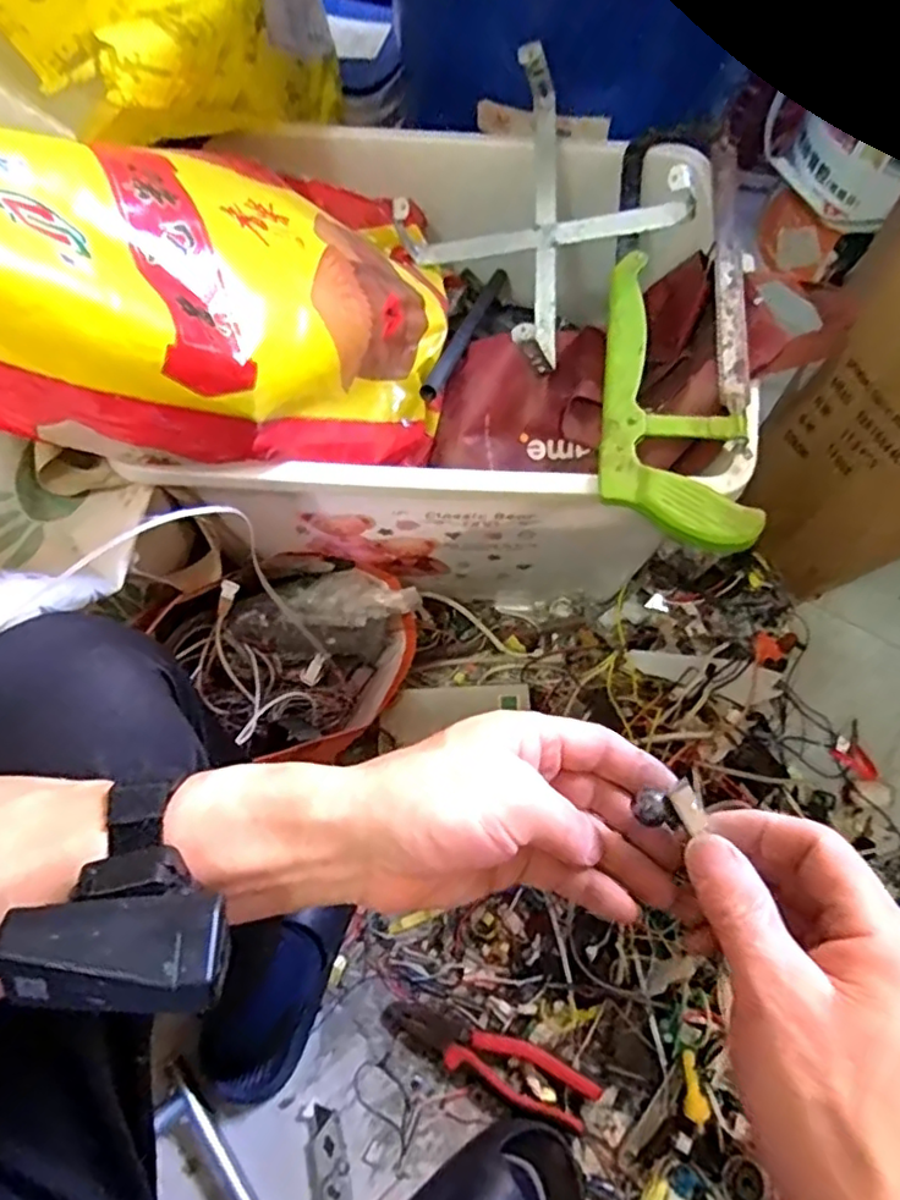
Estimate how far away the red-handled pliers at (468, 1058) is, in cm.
64.1
